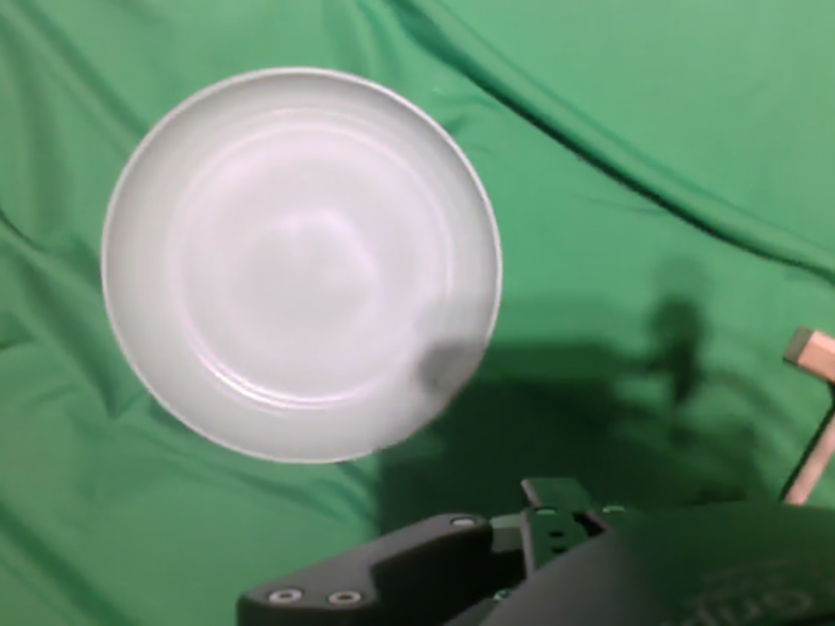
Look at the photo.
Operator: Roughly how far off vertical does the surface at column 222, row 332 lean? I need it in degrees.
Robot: 84
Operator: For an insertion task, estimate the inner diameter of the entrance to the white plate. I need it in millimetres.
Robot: 188
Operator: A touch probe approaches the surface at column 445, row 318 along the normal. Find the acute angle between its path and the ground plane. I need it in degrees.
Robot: 73
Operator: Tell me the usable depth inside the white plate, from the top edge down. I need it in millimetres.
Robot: 19
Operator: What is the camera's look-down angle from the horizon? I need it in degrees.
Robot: 82
